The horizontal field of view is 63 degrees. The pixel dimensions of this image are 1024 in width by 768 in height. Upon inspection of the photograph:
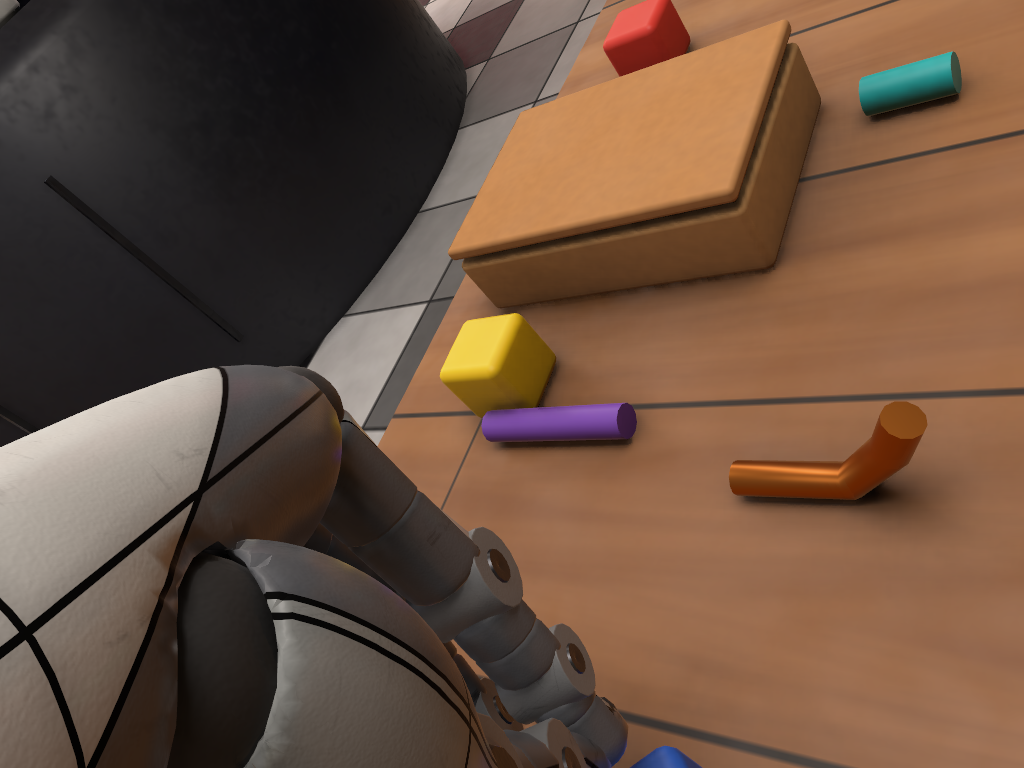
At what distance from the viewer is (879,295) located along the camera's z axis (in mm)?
256

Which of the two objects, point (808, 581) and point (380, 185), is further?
point (380, 185)

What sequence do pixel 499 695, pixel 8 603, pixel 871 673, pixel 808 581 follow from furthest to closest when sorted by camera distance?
pixel 808 581
pixel 871 673
pixel 499 695
pixel 8 603

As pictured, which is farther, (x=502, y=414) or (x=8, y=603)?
(x=502, y=414)

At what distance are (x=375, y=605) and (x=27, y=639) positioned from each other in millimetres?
38

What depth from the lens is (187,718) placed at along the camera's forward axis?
76 mm

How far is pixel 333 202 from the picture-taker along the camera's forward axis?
2234mm

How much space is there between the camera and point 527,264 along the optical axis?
1.103 ft

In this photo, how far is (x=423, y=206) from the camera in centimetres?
244.0

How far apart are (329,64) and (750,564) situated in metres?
2.255

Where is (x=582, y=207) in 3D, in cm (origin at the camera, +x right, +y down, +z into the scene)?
(2.6, -6.5, 31.0)

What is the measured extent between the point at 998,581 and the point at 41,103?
2054 mm

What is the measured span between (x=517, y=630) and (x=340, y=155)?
2.226 meters

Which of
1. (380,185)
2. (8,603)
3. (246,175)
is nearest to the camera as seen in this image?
(8,603)

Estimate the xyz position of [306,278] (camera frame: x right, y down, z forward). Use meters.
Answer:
(-0.543, -0.279, 2.220)

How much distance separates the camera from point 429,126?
8.236ft

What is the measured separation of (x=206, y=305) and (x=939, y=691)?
2.121m

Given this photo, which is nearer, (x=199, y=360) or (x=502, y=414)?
(x=502, y=414)

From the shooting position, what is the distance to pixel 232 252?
209.5 centimetres

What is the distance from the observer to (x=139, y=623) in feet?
0.233

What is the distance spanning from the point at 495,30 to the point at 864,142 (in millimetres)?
2948

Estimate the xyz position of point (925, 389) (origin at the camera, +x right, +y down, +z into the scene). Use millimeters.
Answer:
(112, 1, 227)

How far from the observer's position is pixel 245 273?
2127mm
